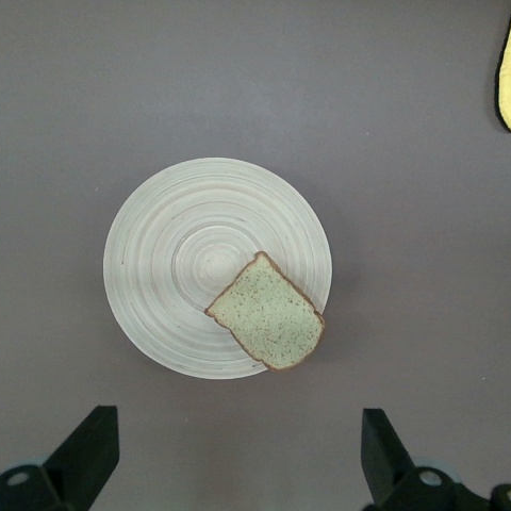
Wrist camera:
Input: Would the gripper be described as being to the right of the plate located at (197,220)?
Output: Yep.
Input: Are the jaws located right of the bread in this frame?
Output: Nope.
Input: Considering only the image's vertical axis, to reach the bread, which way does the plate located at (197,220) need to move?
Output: Down.
